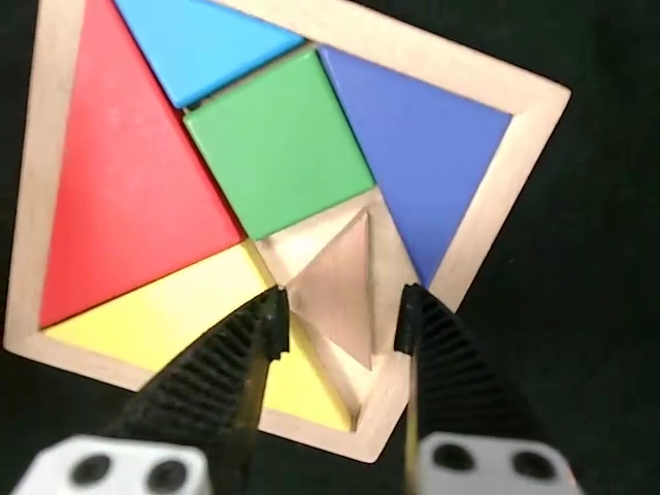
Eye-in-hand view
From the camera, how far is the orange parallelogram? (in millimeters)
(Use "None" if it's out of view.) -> None
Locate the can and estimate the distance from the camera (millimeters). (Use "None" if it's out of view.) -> None
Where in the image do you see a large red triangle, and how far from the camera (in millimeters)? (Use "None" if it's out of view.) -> 135,197, 122 mm
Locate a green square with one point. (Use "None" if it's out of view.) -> 279,144
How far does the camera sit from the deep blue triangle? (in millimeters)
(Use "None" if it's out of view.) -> 117
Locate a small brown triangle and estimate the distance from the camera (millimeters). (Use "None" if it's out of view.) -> 335,294, 128 mm
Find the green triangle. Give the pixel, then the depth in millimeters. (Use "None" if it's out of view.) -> None
